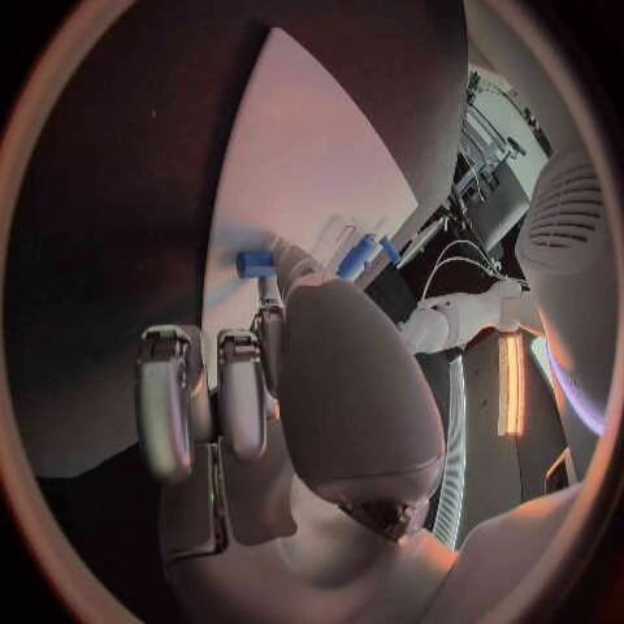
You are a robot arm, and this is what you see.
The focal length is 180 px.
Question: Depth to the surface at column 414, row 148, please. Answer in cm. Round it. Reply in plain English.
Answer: 13 centimeters.

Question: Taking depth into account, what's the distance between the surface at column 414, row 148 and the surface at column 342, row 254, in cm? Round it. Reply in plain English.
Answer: Somewhere around 13 centimeters.

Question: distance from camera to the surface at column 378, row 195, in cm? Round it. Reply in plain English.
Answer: About 17 centimeters from the camera.

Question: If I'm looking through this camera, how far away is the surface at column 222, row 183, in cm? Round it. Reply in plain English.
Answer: It's about 7 centimeters away.

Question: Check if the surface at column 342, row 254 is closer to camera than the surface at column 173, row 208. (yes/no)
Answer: No

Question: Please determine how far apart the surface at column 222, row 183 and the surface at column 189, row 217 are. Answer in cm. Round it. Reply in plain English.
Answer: They're about 2 centimeters apart.

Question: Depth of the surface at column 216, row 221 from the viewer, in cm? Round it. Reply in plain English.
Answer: Estimated at 8 centimeters.

